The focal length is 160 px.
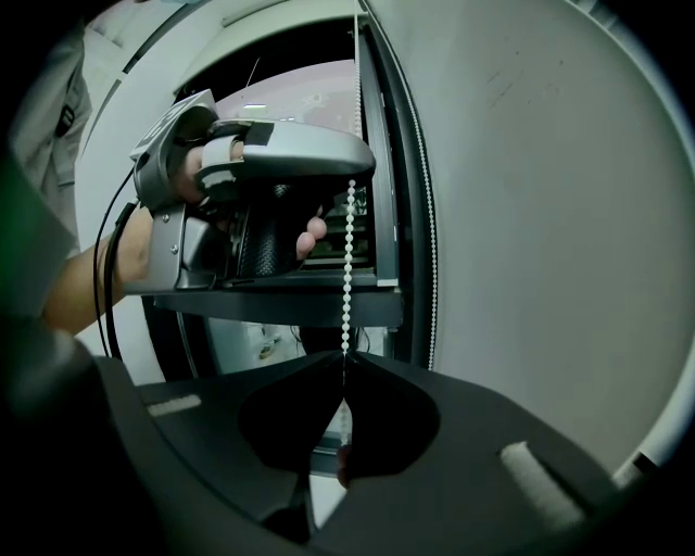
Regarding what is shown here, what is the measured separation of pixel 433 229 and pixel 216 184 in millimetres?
241

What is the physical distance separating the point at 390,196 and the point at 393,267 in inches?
4.52

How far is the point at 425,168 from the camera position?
0.20 m

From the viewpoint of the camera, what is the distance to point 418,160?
0.20 metres

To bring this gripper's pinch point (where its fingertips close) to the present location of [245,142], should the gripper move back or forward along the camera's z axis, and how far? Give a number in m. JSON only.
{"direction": "back", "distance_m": 0.024}

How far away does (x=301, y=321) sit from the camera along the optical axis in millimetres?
288

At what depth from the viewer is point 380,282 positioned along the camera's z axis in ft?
0.83

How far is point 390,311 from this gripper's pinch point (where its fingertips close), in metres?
0.18

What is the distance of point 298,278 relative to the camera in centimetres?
27.4

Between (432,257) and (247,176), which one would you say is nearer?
(247,176)

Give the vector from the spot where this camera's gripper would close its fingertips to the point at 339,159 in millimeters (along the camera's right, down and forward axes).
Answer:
(1, -134, -6)

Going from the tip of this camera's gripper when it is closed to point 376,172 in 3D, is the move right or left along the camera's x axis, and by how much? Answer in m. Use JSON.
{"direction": "right", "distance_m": 0.053}

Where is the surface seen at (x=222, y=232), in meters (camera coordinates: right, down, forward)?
(-0.094, -0.031, 0.103)

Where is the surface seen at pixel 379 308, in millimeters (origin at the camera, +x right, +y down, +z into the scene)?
(53, 58, 269)

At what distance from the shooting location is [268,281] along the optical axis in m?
0.28

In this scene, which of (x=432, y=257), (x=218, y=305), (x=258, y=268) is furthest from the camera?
(x=218, y=305)

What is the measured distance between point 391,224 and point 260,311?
0.946 ft

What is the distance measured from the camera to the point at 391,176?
0.792 ft

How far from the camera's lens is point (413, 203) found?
0.668ft

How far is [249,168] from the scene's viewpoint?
0.306 ft

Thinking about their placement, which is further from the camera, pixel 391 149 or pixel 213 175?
pixel 391 149

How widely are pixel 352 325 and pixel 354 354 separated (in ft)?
0.67

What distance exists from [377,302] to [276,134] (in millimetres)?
251

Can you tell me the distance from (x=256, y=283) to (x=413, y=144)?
35.4 cm

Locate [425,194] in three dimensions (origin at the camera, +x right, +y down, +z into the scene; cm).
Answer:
(10.5, -10.9, 20.0)

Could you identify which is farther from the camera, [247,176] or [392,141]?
[392,141]

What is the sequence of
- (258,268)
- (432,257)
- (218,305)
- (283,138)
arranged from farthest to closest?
(218,305), (432,257), (258,268), (283,138)
